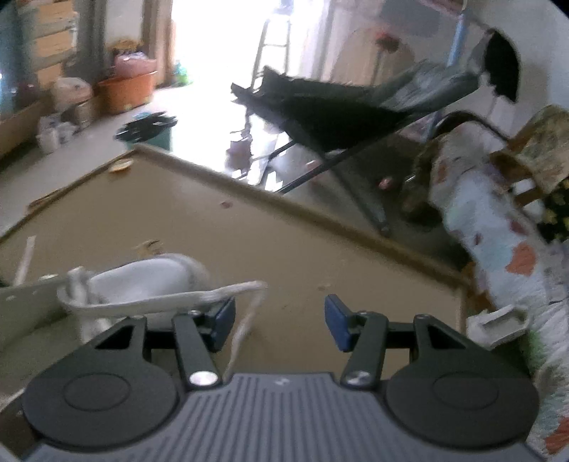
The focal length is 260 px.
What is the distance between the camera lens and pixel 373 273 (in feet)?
0.790

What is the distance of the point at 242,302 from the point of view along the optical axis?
0.657 ft

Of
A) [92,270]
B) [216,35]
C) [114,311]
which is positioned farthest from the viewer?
[216,35]

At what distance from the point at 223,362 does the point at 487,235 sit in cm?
75.4

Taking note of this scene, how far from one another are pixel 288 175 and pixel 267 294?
1103 mm

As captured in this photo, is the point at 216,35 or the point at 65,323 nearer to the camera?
the point at 65,323

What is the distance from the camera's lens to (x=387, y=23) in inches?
39.27

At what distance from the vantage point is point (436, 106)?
0.636m

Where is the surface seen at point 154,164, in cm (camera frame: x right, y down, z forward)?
(-17.9, -10.3, 32.9)

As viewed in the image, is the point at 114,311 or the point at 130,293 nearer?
the point at 114,311

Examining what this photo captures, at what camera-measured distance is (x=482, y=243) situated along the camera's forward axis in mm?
604

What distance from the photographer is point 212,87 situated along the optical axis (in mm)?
2526

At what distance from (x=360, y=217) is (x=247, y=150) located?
27.15 inches

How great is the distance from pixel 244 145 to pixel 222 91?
1590 millimetres

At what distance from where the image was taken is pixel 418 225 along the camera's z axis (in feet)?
3.702

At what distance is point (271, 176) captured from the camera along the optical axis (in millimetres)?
1229

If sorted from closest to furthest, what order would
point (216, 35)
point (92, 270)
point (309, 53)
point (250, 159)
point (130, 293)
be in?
point (130, 293)
point (92, 270)
point (250, 159)
point (309, 53)
point (216, 35)

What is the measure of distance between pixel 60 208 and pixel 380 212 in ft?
3.757

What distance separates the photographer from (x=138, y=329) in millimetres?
75

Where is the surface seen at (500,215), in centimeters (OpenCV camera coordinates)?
(61.6, -6.6, 55.7)

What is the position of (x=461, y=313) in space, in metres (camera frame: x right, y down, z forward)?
(0.176, 0.074, 0.210)

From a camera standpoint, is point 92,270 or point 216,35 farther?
point 216,35

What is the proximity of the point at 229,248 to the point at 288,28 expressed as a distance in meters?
1.962
